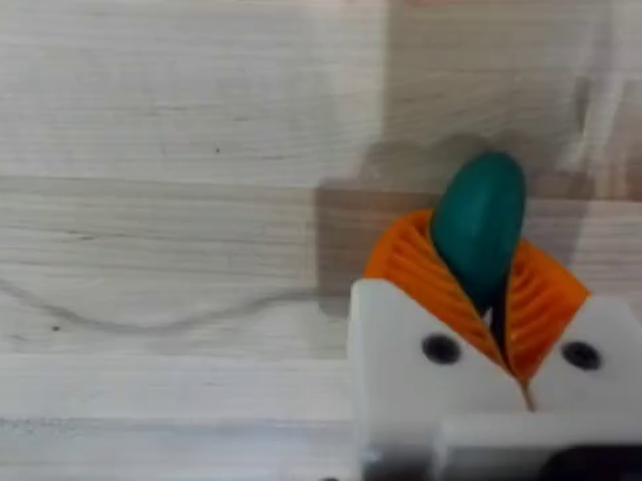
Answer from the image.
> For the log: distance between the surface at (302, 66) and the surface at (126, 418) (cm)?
19 cm
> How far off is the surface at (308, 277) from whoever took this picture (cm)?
21 cm
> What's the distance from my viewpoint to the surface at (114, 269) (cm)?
21 cm
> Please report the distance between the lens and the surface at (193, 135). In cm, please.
18 cm
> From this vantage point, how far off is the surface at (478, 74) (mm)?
170 mm
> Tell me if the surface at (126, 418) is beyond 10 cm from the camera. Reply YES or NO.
YES
